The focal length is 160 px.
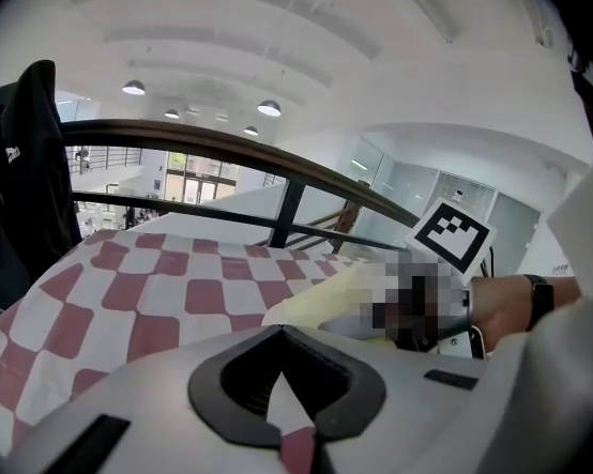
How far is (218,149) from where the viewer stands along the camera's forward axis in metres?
0.370

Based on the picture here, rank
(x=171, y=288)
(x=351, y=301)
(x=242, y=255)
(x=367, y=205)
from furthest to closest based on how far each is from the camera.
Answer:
(x=367, y=205)
(x=242, y=255)
(x=171, y=288)
(x=351, y=301)

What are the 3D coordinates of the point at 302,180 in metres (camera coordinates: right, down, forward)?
(0.020, -0.182, 0.505)

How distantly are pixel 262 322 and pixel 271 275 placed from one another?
13.7 centimetres

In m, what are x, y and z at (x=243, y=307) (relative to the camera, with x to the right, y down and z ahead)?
(-0.087, 0.118, 0.243)

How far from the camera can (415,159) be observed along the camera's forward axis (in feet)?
9.987

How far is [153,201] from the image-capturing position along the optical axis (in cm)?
37.4

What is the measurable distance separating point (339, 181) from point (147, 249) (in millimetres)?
593

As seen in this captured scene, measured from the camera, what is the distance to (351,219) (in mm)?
2437

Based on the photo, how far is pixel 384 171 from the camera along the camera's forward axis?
370.8 cm

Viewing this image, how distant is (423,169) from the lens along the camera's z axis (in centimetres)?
314.1

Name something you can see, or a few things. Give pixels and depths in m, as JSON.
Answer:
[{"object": "bread", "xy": [330, 296], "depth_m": 0.177}]

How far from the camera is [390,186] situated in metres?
3.884

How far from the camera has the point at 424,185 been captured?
10.324 feet

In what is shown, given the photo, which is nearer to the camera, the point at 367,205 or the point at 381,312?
the point at 381,312

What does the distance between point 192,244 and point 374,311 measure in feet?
1.287

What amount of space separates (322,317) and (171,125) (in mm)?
526

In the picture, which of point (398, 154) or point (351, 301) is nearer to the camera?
point (351, 301)
